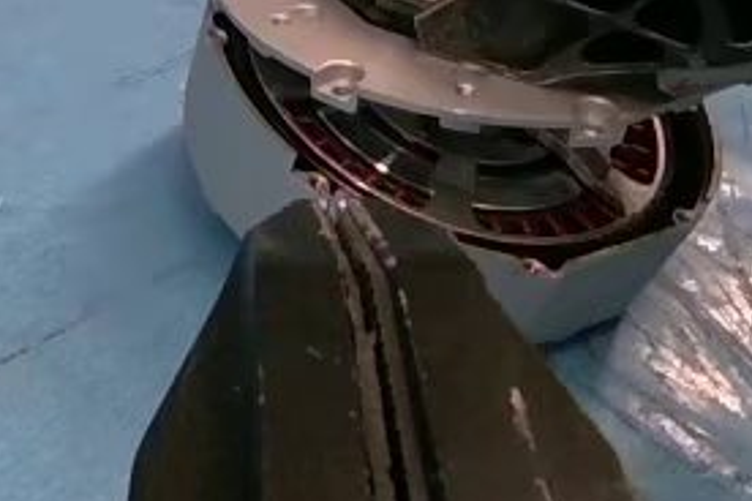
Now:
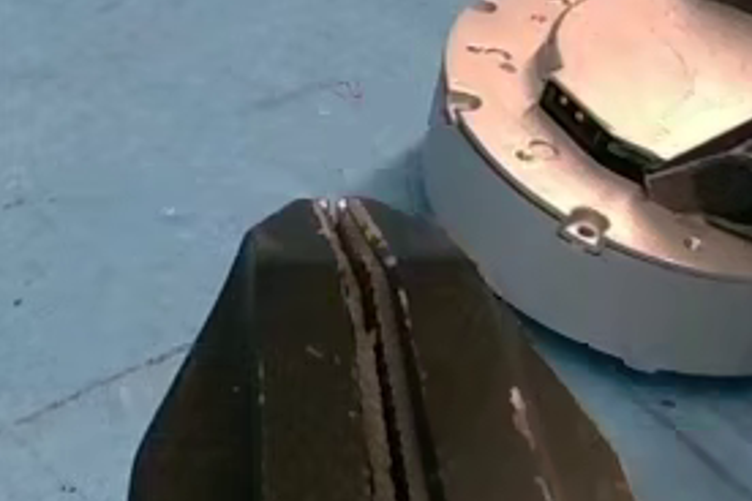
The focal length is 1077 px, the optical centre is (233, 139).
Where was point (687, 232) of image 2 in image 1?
moved
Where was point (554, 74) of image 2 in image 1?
moved
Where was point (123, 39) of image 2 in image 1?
out of view
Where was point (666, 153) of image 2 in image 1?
moved
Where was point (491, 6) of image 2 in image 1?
moved
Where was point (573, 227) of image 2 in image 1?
moved
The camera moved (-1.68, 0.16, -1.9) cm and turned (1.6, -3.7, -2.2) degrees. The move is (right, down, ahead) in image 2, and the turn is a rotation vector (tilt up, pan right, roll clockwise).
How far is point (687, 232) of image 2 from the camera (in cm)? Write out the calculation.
Match in image 1: it moved, so can't triangulate
Estimated depth ≈ 18.2 cm
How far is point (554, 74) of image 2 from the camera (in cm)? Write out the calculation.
Match in image 1: it moved, so can't triangulate
Estimated depth ≈ 20.2 cm
